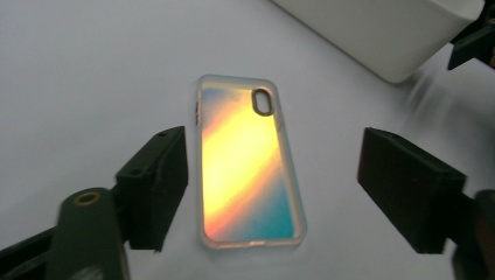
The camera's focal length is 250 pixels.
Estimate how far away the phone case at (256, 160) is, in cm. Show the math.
Actual size ≈ 7.5 cm
Opposite edges: (200, 162), (291, 159)
Size in pixels = √((291 - 200)² + (162 - 159)²) = 91 px
Distance from the camera = focal length × actual size / size in pixels = 250 × 7.5 / 91 = 20.6 cm
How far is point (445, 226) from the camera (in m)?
0.07
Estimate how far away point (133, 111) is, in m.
0.20
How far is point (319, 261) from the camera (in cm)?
17.3
